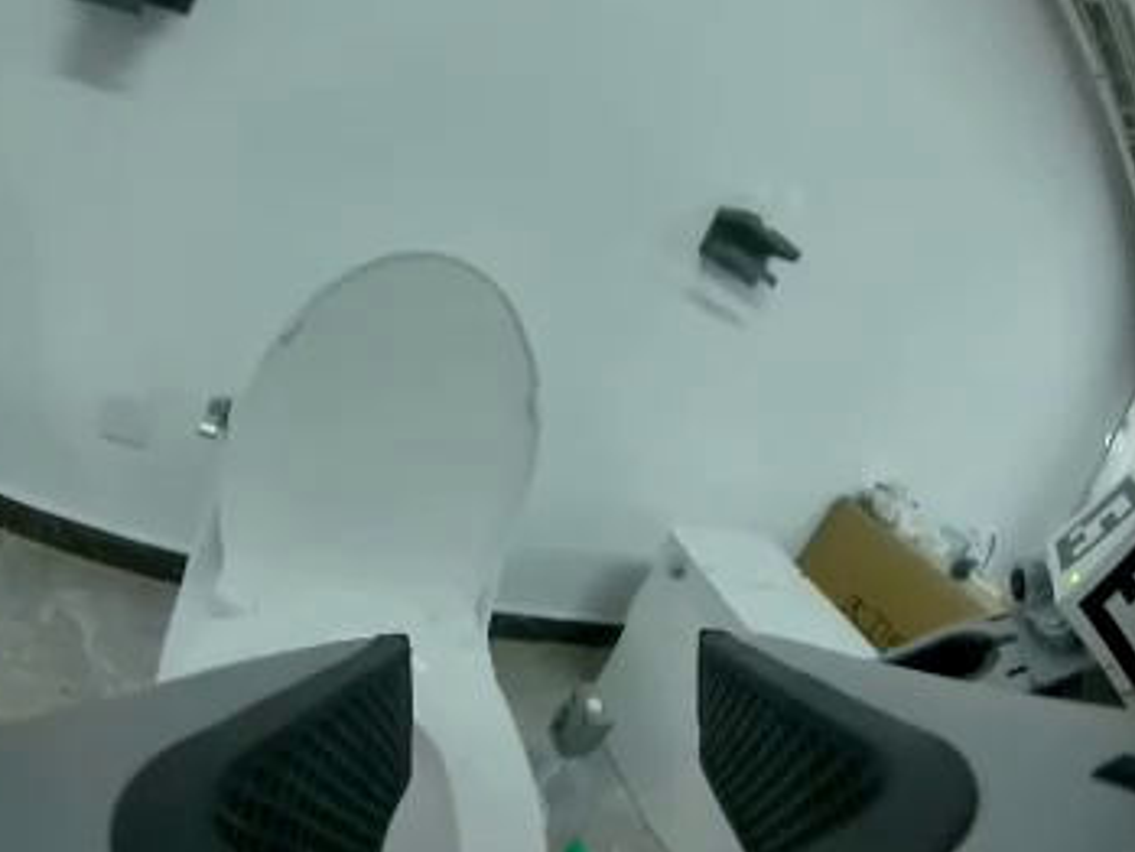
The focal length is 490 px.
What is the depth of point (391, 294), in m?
0.512
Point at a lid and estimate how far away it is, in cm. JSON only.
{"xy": [378, 447], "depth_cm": 54.1}
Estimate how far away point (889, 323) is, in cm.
119.3
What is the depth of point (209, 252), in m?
0.669
